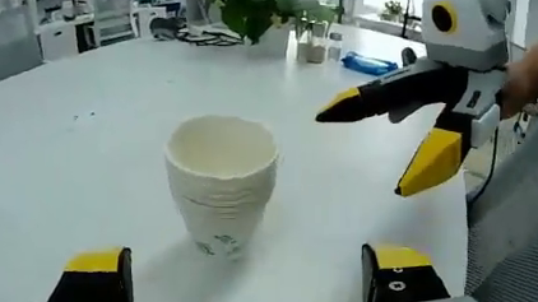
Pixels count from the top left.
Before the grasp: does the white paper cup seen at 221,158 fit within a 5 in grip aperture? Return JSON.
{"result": true}
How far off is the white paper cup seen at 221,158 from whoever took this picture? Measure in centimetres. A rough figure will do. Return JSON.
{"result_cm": 21}
